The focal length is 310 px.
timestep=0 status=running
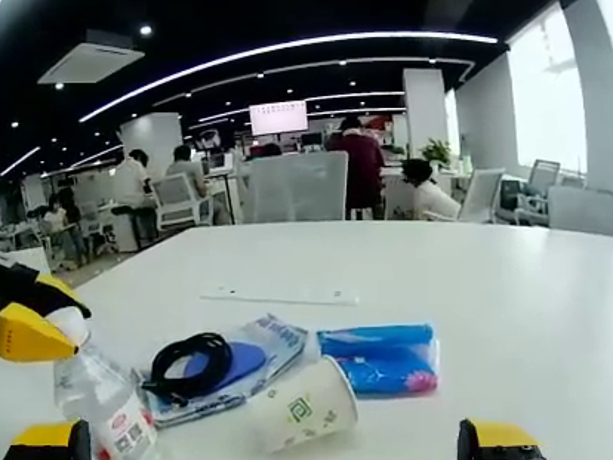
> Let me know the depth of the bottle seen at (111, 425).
14.3 cm.
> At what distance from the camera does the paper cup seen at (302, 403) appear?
23.2 cm.
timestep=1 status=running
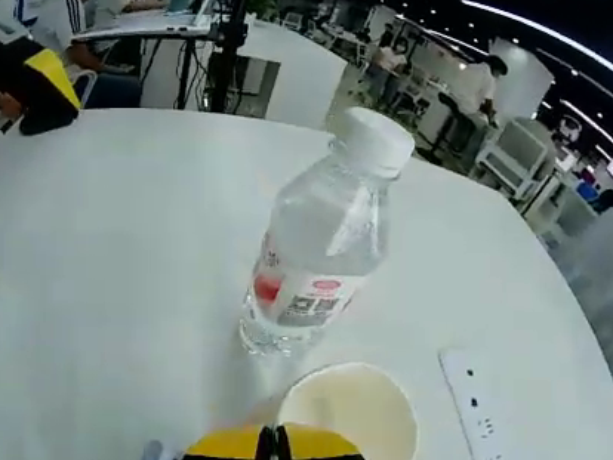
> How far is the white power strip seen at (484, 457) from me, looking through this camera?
21.4 cm.
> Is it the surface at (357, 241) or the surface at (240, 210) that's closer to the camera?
The surface at (357, 241).
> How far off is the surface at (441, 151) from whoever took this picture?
369.4 cm.
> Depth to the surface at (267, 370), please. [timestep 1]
21.9 cm.
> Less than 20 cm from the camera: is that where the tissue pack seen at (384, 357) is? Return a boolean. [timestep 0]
False
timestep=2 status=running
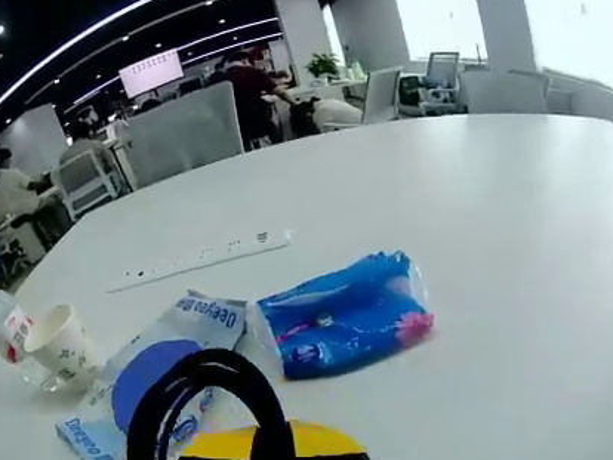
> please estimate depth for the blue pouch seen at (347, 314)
25.7 cm.
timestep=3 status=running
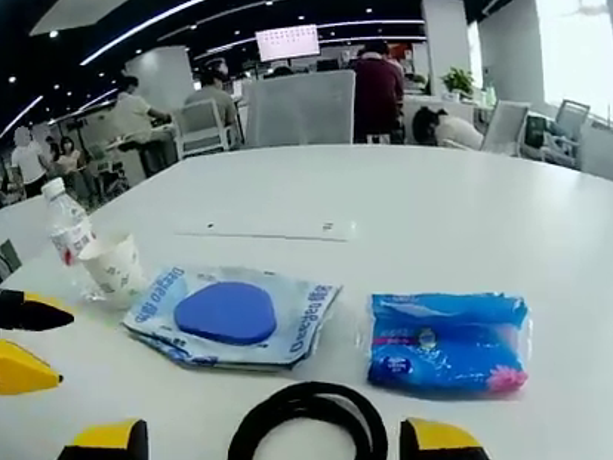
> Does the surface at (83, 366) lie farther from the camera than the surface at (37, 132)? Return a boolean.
False
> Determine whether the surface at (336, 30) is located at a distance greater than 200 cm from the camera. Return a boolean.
True
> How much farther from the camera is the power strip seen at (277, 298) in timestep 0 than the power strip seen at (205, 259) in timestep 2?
13.0 cm.
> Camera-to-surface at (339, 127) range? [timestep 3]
109.9 cm.
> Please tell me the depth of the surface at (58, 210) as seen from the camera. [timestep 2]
298.3 cm.
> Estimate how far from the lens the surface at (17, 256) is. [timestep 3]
156.4 cm.
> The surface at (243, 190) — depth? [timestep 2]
67.6 cm.
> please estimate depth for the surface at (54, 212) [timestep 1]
25.5 cm.
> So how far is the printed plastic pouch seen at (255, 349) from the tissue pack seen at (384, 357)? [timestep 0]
16.8 cm.
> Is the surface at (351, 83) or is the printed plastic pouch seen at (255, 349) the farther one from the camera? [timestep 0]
The surface at (351, 83).
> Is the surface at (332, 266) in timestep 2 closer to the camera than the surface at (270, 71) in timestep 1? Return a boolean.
True
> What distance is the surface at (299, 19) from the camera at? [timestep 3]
490.5 cm.
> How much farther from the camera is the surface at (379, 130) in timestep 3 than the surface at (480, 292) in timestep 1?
225.4 cm.
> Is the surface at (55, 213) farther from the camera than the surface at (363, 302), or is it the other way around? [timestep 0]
The surface at (55, 213).
